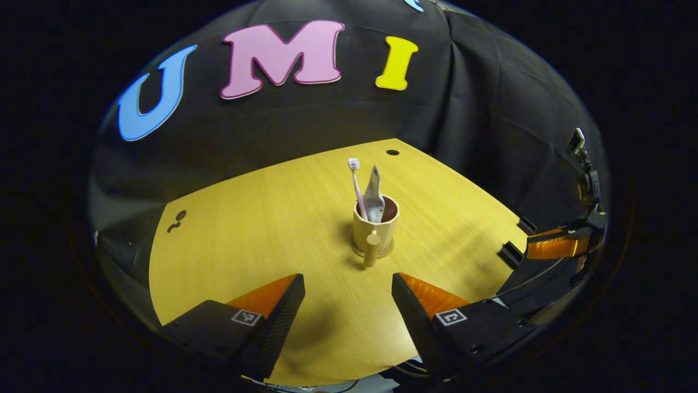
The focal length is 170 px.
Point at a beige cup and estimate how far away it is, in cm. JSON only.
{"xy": [374, 246], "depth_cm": 23.2}
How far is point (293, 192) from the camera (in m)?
0.47
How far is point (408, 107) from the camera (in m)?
0.63
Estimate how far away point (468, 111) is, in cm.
59.6
